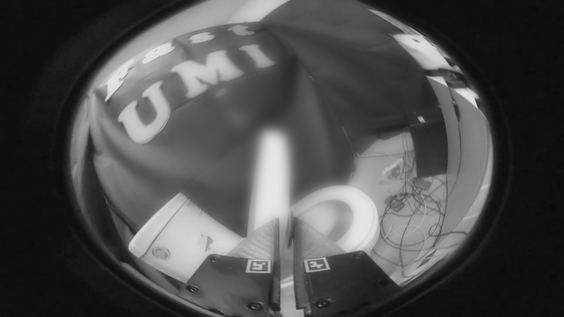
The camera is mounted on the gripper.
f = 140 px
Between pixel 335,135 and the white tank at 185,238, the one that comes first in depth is the white tank at 185,238.
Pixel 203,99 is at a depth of 54.6cm.
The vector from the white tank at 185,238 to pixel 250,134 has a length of 59.8cm.
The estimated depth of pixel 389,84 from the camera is 64.1cm.
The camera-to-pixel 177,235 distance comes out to 24.2cm.
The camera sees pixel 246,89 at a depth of 65.7cm.
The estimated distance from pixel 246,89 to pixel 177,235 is 78.9cm.
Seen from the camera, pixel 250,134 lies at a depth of 70.2cm.
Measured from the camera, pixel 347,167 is 103.0cm away.
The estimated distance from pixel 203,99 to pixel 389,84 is 114.5cm.
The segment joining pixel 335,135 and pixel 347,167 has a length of 29.0cm.
